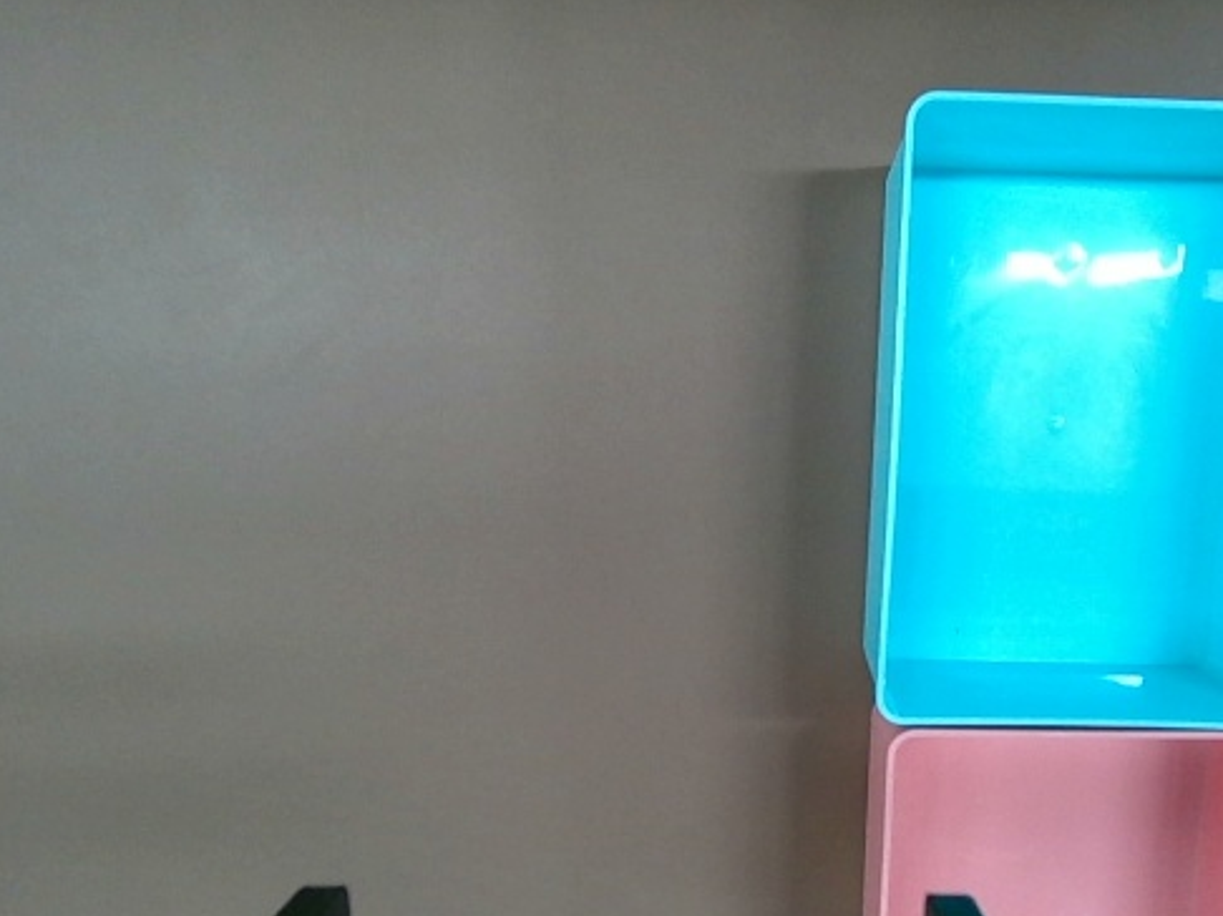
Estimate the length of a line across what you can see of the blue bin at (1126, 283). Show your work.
Actual size ~ 32.4 cm
Edge pixels: (1109, 726), (1139, 102)
Size in pixels = sqrt((1139 - 1109)**2 + (726 - 102)**2) = 625 px
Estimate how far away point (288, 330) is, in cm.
58.0
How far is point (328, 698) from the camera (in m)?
0.611
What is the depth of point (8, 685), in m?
0.606
